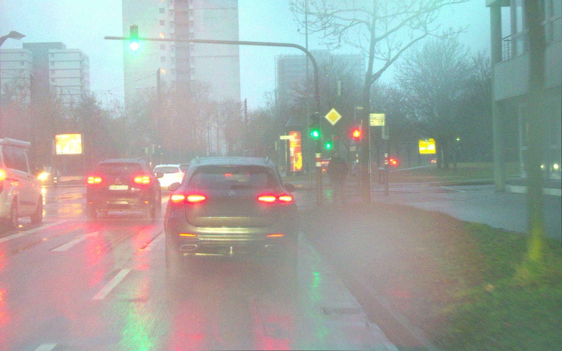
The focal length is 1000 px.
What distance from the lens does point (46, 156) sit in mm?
22320

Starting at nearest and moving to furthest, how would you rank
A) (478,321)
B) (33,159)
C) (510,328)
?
(510,328), (478,321), (33,159)

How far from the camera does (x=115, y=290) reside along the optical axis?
12138 millimetres

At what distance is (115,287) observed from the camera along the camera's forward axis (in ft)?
40.7

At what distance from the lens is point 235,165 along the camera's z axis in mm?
13151

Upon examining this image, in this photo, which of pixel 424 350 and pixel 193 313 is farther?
pixel 193 313

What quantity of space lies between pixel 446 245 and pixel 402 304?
4585 mm

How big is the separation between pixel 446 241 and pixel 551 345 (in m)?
7.94

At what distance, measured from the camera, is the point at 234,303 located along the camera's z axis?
13.0 meters

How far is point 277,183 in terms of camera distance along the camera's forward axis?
13089 millimetres

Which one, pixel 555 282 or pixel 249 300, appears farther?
pixel 249 300

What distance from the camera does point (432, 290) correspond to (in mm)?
10526

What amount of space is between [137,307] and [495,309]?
5.52 metres

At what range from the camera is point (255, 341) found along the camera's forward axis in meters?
13.0

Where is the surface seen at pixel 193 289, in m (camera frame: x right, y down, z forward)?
(-1.11, 1.49, 12.88)

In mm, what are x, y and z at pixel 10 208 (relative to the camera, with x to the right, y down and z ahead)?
(-5925, 815, 22141)

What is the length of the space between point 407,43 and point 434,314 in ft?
49.4

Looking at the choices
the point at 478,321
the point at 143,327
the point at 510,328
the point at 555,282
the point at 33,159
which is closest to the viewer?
the point at 510,328

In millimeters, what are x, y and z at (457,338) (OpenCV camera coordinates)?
(1385, 1288, 7795)

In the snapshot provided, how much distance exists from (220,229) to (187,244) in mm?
470

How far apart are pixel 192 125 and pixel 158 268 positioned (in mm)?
1884

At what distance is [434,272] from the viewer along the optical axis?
38.8 feet

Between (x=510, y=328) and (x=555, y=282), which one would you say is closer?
(x=510, y=328)
